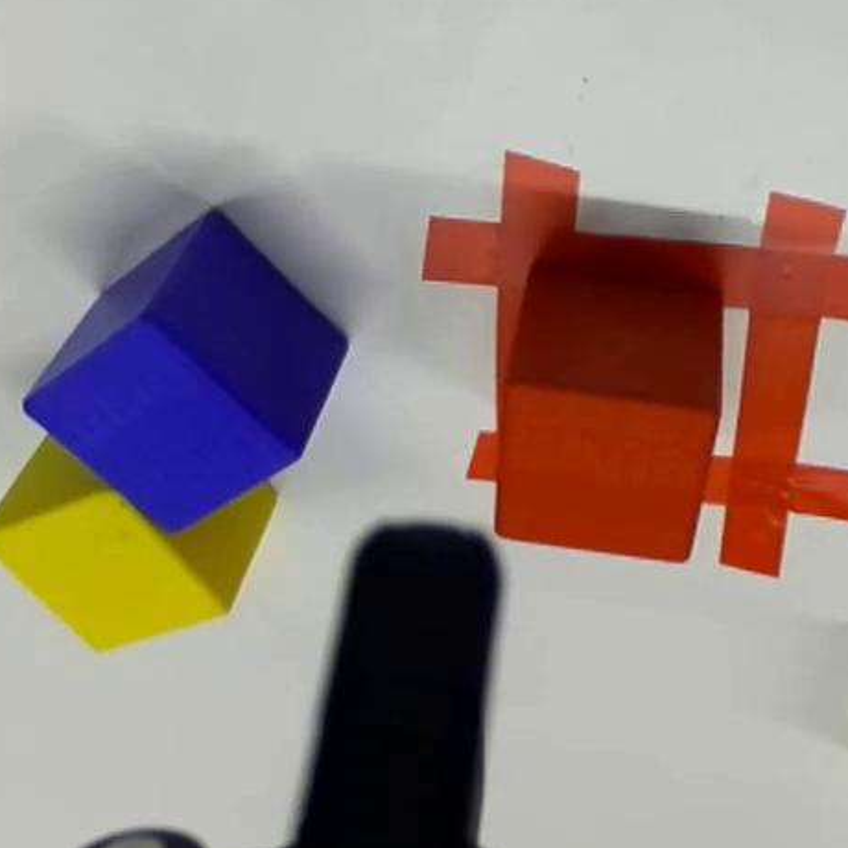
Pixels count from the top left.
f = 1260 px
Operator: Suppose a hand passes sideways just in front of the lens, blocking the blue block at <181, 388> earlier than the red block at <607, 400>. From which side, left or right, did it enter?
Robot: left
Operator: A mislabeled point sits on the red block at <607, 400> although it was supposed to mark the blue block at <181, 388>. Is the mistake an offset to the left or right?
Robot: right
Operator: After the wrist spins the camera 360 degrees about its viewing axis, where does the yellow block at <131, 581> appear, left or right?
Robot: left
